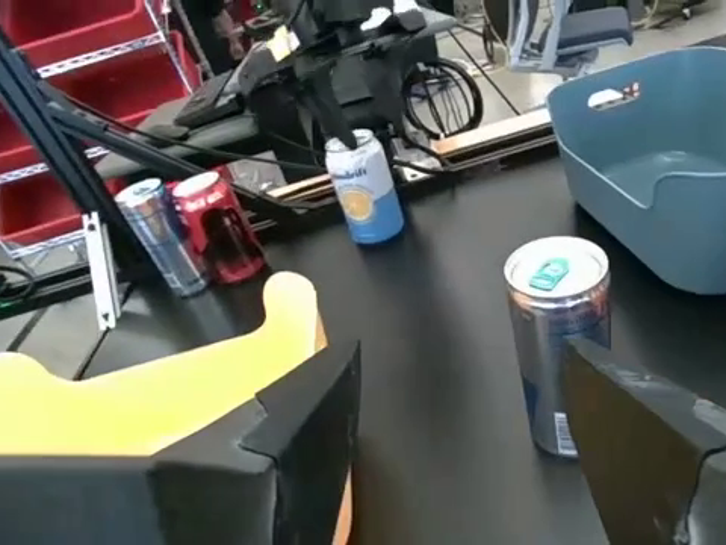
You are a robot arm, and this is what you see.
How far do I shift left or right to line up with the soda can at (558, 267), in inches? right by 2.6
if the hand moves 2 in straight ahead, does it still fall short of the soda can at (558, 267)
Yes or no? yes
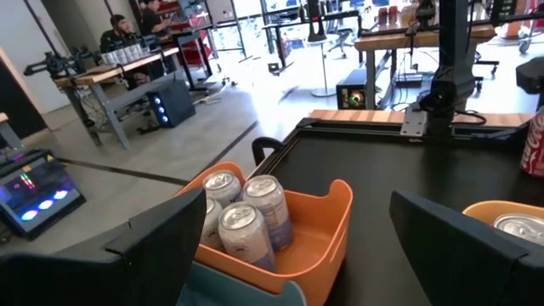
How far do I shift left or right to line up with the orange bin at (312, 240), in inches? right by 2.2
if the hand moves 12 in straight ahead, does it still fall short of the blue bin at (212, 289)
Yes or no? no
